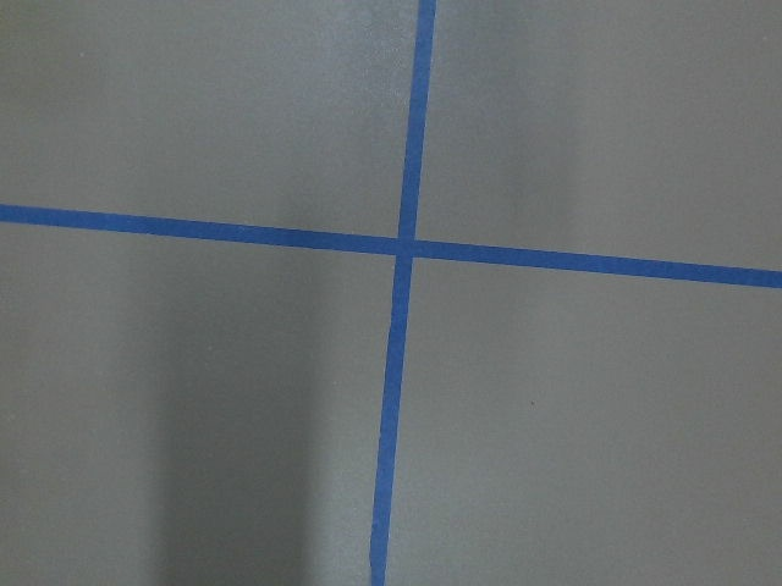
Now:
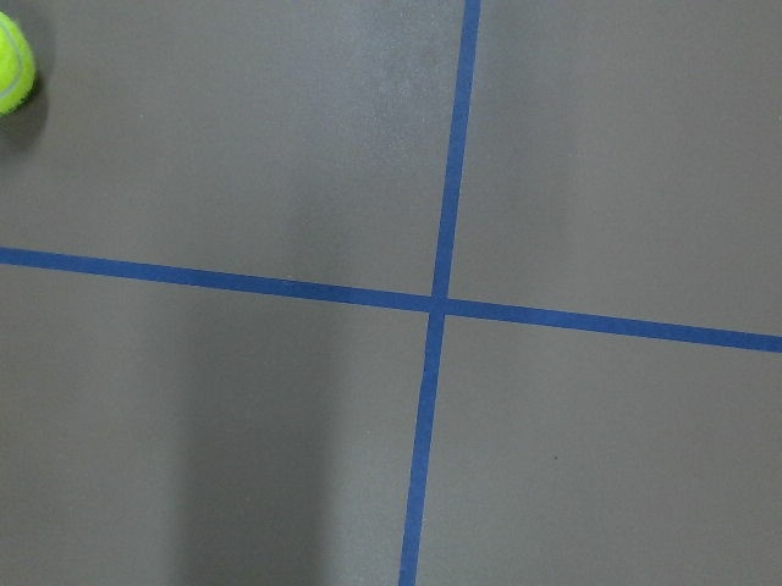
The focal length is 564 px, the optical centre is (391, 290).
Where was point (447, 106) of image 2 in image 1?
[410, 34]
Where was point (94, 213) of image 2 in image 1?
[37, 159]
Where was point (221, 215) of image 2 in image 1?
[172, 158]
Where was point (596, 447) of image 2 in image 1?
[575, 391]
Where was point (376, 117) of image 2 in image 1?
[334, 48]
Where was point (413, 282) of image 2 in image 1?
[378, 224]
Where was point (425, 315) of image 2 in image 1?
[392, 258]
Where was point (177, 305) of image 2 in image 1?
[129, 255]
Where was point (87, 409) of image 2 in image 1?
[39, 367]
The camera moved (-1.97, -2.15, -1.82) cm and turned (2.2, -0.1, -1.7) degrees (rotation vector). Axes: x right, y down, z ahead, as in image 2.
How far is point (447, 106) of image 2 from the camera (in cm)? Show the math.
Match in image 1: (410, 34)
Lens distortion: small
Corrected for the turn = (410, 34) rotated by (-2.2, 0.1, 1.7) degrees = (418, 60)
Parallax in y = 60 - 106 = -46 px
Pixels from centre = 60 - 290 = -230 px
Depth = (focal length · move down - pixels from centre · move ahead) / parallax = (564 · (-2.15) - (-230) · (-1.82)) / (-46) = (-1212.6 - 418.6) / (-46) = -1631.2 / (-46) = 35.5 cm
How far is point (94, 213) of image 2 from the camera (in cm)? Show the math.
Match in image 1: (37, 159)
Lens distortion: small
Corrected for the turn = (37, 159) rotated by (-2.2, 0.1, 1.7) degrees = (45, 171)
Parallax in x = 45 - 94 = -49 px
Pixels from centre = 45 - 391 = -346 px
Depth = (focal length · move right - pixels from centre · move ahead) / parallax = (564 · (-1.97) - (-346) · (-1.82)) / (-49) = (-1111.08 - 629.72) / (-49) = -1740.8 / (-49) = 35.5 cm
